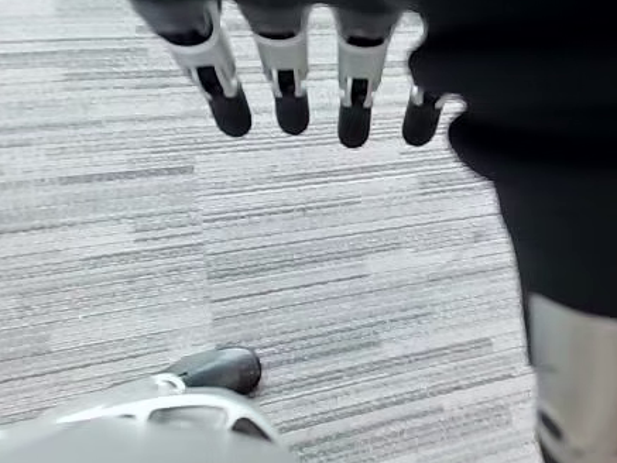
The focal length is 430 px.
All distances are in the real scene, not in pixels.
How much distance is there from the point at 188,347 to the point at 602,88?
57.5 cm

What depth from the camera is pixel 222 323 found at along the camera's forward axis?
568 mm

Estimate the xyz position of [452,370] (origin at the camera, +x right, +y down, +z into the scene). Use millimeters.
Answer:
(204, 197, 592)

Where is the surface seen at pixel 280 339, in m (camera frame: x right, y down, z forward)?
(-0.036, 0.143, 0.575)

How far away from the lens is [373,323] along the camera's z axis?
1.935 ft

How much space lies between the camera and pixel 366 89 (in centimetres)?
16.2

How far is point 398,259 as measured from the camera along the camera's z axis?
0.605 metres

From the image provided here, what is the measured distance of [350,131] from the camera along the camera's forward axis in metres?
0.190

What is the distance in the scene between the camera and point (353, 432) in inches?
22.49

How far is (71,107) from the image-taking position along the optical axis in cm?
58.7

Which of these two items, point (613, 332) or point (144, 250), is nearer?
point (613, 332)

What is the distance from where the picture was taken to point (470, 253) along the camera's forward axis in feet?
2.023

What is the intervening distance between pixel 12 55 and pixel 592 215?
72.0 cm

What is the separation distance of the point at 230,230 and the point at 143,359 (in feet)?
0.620

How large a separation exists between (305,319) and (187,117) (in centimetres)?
32.0

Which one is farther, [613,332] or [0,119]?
[0,119]

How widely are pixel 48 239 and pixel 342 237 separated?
0.370 metres

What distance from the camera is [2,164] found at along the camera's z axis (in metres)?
0.570

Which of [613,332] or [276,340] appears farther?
[276,340]

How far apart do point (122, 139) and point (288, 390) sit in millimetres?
397

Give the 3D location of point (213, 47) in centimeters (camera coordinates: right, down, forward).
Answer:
(-2.7, -5.3, 12.4)
